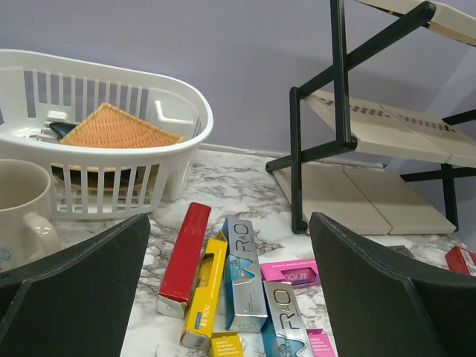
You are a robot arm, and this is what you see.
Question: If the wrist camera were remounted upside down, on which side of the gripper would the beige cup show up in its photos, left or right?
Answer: Right

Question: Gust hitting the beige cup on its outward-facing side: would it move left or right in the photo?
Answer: Right

